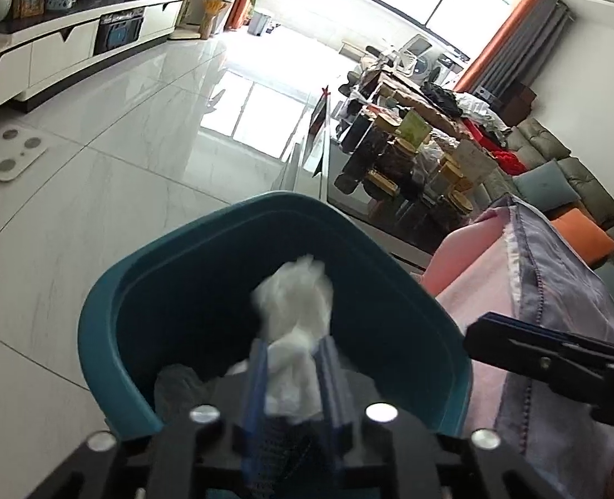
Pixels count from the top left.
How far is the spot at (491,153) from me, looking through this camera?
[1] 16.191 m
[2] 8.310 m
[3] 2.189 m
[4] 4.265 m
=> 3
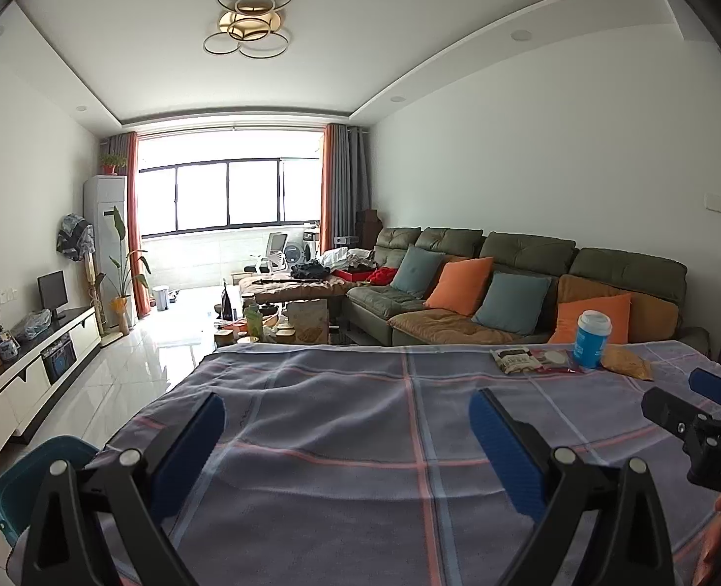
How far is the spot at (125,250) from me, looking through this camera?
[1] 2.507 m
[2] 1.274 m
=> 1
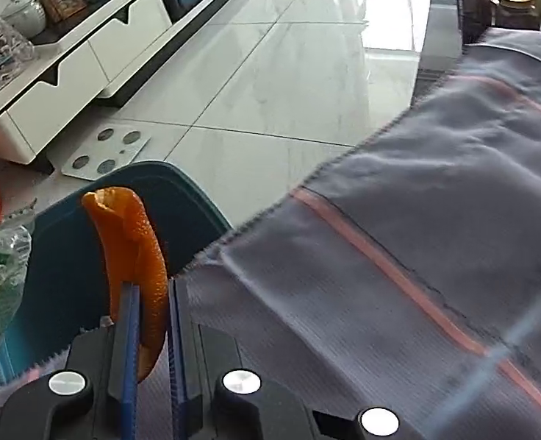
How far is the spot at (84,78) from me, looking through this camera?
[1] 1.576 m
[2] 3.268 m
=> 1
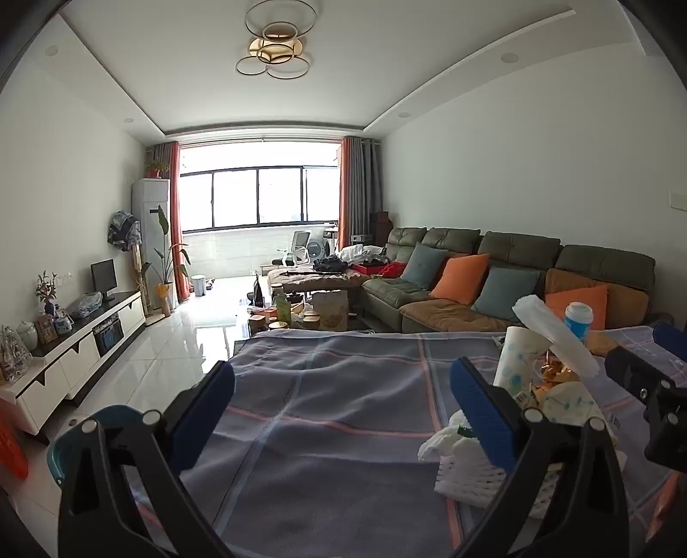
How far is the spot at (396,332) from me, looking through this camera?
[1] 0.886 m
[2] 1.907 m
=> 2
